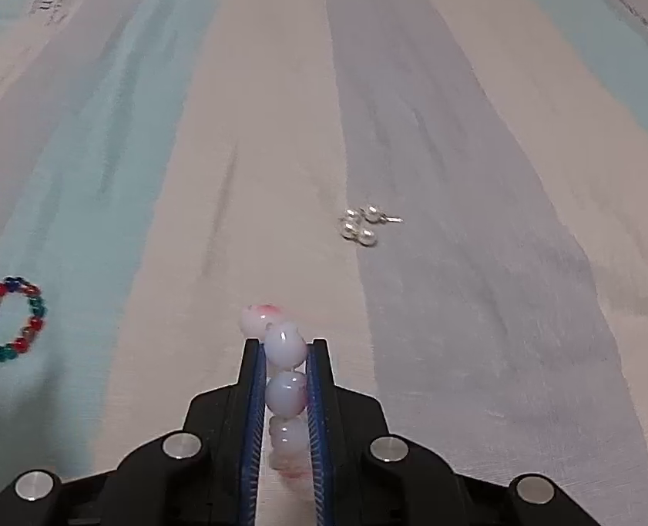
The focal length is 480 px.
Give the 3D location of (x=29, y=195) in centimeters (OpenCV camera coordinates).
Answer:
(-26.0, -5.7, 36.0)

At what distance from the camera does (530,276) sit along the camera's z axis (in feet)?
0.893

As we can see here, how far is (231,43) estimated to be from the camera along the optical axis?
49.6 centimetres

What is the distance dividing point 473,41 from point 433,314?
0.350 metres

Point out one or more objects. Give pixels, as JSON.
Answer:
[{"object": "pink bead bracelet", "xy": [283, 346]}]

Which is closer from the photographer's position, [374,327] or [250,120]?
[374,327]

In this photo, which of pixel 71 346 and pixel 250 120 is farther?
pixel 250 120

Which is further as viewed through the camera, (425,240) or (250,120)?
(250,120)

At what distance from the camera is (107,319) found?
0.899 ft

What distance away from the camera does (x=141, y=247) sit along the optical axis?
310mm

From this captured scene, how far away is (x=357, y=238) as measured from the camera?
0.985ft

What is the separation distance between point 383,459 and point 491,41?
1.669 feet

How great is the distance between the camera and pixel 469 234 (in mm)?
296

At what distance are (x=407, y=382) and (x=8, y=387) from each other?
244mm

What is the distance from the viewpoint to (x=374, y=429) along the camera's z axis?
86 mm

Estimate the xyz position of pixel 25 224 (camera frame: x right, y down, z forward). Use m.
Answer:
(-0.247, -0.030, 0.337)

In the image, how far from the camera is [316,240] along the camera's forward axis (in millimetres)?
303

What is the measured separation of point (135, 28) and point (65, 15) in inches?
8.94
